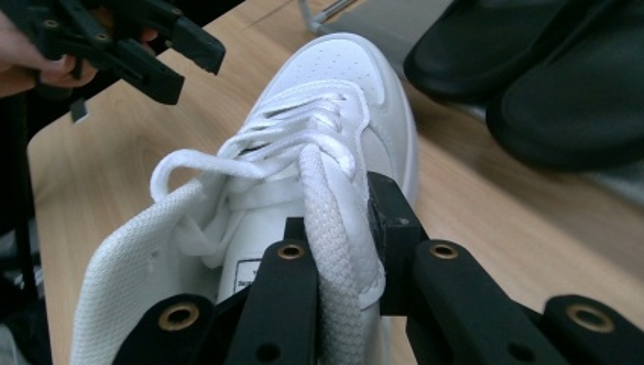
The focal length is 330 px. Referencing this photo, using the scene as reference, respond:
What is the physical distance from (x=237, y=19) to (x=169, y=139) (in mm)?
219

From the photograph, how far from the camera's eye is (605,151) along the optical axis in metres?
0.187

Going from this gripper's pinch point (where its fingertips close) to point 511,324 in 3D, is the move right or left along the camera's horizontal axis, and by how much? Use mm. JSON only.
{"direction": "right", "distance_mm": 22}

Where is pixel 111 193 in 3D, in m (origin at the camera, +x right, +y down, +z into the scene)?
(-0.207, 0.012, 0.325)

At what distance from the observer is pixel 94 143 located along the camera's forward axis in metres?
0.382

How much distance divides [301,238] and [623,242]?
0.206 m

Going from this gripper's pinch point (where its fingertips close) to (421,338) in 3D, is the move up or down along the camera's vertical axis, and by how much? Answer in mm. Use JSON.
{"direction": "down", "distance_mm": 27}

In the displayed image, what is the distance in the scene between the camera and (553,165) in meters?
0.196

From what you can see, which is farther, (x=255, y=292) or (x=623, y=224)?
(x=623, y=224)

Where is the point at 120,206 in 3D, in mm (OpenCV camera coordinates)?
(-191, 23, 312)

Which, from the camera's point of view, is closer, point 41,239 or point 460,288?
point 460,288

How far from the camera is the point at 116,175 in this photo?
0.339m

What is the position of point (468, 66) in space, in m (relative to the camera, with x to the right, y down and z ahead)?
(0.110, -0.087, 0.246)

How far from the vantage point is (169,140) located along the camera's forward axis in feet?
1.141

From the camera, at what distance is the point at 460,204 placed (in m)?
0.226

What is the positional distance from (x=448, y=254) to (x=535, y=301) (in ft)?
0.495

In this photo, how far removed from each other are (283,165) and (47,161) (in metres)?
0.408

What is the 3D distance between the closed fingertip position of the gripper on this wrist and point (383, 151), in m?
0.046

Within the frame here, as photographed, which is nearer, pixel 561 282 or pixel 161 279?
pixel 161 279

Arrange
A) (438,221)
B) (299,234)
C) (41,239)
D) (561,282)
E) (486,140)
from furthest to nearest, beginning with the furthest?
1. (41,239)
2. (486,140)
3. (438,221)
4. (561,282)
5. (299,234)

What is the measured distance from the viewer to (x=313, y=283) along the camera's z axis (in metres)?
0.064

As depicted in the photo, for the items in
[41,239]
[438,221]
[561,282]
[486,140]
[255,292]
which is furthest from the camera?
[41,239]

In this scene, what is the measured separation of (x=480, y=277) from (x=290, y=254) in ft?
0.130

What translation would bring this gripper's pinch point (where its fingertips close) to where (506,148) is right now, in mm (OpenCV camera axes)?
(109, -28, 97)

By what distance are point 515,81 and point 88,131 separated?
453 mm

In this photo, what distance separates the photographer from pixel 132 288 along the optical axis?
8.6 cm

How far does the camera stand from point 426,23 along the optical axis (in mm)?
340
